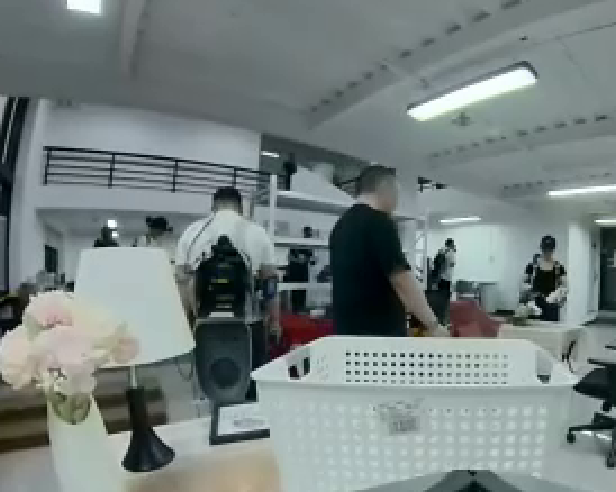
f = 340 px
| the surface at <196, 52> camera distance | 2.95 m |
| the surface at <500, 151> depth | 3.66 m |
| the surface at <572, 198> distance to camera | 3.98 m |
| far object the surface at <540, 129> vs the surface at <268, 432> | the surface at <540, 129> |
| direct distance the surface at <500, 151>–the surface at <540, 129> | 0.59 m |
